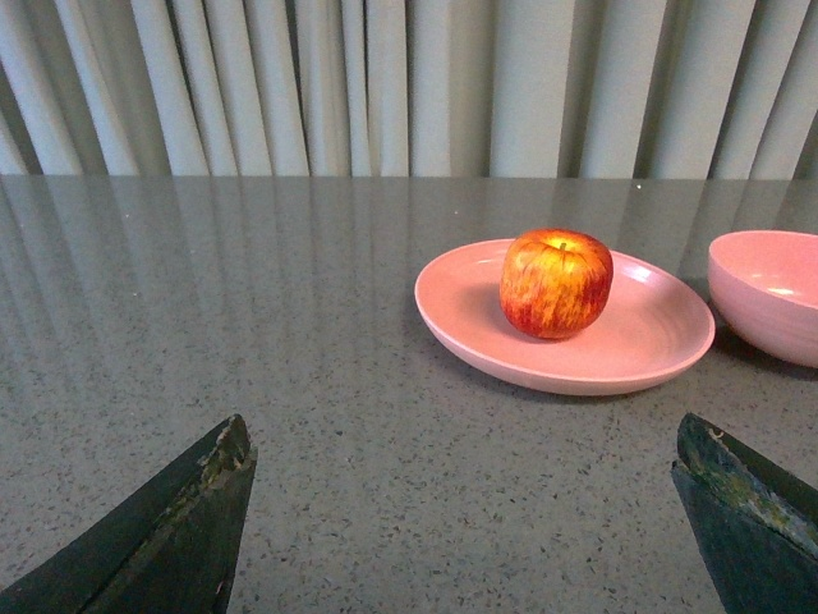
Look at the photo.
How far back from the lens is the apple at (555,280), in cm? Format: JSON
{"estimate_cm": 30.2}
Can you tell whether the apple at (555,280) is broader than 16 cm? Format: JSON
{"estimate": false}
